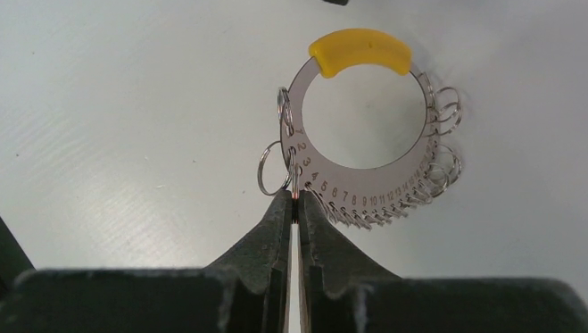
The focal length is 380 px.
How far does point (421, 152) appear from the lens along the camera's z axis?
23.7cm

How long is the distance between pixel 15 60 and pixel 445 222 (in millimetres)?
300

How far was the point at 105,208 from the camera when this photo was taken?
24.6cm

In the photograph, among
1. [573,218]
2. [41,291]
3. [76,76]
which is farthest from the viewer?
[76,76]

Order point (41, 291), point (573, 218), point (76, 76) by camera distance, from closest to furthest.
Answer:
point (41, 291) < point (573, 218) < point (76, 76)

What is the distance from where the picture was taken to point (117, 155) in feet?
0.813

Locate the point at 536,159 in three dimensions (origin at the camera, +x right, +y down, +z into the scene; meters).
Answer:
(0.151, -0.004, 0.234)

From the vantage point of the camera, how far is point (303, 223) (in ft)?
0.363

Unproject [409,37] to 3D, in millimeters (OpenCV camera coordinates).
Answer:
(75, -84, 244)

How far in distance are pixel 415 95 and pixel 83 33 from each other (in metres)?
0.223

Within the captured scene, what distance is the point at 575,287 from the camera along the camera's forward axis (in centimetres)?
22.7

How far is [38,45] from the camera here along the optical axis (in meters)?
0.256

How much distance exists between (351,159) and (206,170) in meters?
0.092

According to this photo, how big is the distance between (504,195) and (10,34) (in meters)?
0.341

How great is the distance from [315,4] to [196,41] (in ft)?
0.268

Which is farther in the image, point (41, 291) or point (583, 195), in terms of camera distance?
point (583, 195)

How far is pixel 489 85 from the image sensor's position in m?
0.239

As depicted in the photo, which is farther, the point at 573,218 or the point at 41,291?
the point at 573,218

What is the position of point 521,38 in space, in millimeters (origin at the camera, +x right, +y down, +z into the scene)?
(146, -82, 240)

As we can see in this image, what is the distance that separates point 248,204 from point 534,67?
201mm

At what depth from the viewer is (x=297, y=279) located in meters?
0.096

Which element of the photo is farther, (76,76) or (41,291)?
(76,76)

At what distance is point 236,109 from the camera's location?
246mm
